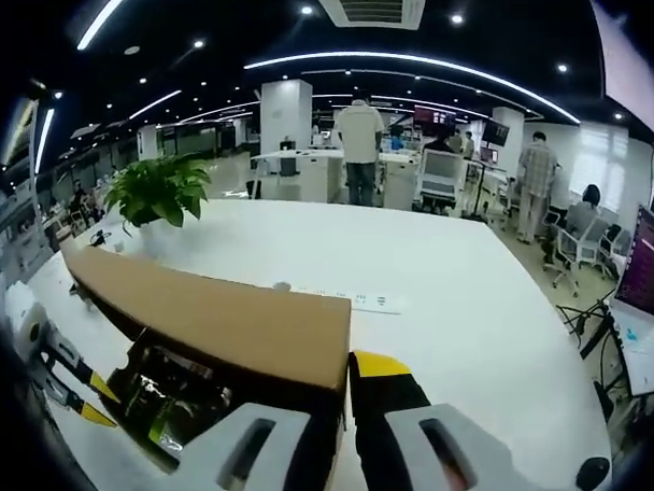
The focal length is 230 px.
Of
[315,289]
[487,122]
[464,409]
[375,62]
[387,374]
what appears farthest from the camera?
[375,62]

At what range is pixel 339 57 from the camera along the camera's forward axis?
3.368 meters

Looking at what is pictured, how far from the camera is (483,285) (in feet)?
1.528

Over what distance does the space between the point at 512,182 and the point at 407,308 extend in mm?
3482

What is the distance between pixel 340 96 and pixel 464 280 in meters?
6.337

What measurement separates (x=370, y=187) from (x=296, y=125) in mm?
3305

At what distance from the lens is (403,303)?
1.427 feet

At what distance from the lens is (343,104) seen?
5368 millimetres

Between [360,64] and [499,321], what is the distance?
5202 mm

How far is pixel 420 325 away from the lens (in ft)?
1.237

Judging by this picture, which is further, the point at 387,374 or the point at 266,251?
the point at 266,251

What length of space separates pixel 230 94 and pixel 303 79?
76.48 inches

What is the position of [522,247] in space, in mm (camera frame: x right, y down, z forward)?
(2714, 10, 2296)

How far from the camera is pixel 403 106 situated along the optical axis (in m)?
5.063

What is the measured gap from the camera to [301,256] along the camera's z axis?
0.594 m

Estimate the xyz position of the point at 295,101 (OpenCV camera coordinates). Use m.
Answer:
(-0.798, -3.412, 4.578)

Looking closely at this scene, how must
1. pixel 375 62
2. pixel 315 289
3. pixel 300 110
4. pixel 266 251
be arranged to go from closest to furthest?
1. pixel 315 289
2. pixel 266 251
3. pixel 375 62
4. pixel 300 110

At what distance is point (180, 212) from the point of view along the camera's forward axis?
56.6 centimetres

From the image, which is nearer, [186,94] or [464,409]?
[464,409]

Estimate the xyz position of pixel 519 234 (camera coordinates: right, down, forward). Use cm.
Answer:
(286.6, -18.5, 249.6)

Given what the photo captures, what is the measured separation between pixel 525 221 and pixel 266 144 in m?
5.657

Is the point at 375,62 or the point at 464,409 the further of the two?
the point at 375,62

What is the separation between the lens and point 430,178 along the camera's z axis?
7.450 feet
